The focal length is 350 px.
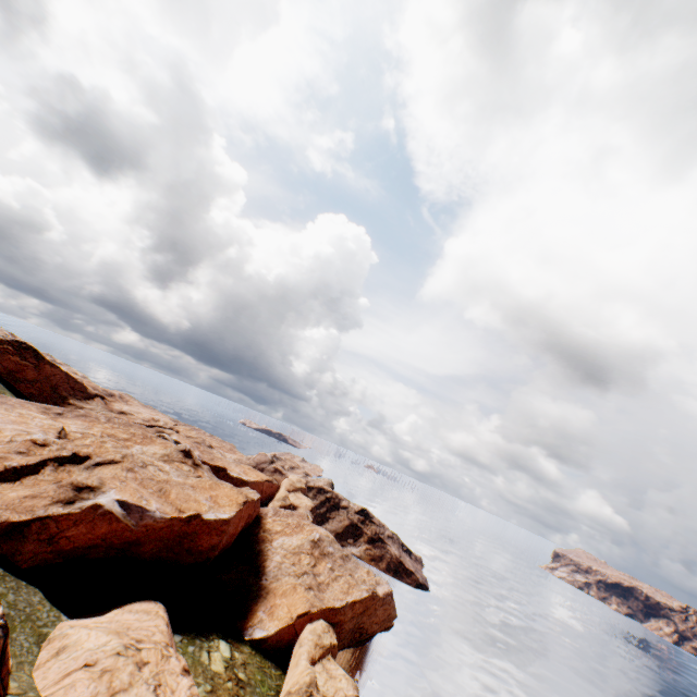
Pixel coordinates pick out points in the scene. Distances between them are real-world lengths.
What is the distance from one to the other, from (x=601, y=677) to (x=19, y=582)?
337 feet

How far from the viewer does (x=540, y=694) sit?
55125 mm

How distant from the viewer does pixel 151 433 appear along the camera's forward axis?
208 feet

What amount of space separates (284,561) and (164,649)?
2931 centimetres

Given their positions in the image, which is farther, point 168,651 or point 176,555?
point 176,555

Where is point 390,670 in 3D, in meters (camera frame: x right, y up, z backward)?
(5.42, -41.61, -45.06)

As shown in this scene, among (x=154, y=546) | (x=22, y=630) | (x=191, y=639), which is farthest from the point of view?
(x=154, y=546)

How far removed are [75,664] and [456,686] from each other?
163 feet

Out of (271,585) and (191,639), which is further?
(271,585)

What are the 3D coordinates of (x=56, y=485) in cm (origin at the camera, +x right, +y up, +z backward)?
(-2614, -1222, -3116)

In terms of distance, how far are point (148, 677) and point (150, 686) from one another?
0.70 meters

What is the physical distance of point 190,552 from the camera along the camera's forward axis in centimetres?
4059

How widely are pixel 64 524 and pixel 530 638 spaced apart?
307 ft

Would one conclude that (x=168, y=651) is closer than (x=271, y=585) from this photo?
Yes

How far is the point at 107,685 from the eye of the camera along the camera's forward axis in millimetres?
19297

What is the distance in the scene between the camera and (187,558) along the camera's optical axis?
40.9 metres

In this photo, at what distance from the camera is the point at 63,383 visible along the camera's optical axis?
6662 cm

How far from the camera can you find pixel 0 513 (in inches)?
1062

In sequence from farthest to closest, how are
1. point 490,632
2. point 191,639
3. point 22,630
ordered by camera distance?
1. point 490,632
2. point 191,639
3. point 22,630

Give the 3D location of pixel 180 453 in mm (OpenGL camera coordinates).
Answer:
(-28305, -17679, -58625)

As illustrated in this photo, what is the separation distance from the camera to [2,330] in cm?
6719

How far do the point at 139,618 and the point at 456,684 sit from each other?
45.7 meters

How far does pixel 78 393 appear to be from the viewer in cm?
7031
